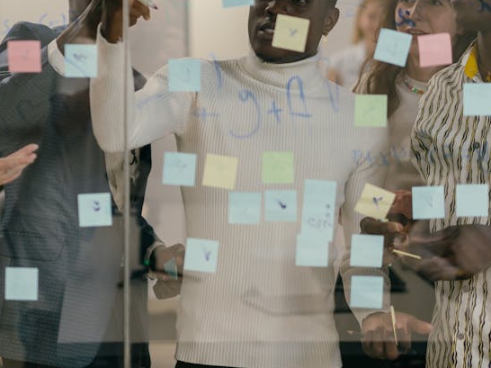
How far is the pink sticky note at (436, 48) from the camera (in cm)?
203.7
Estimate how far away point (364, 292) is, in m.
2.066
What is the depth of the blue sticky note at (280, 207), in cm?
205.1
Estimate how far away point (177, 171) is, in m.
2.051
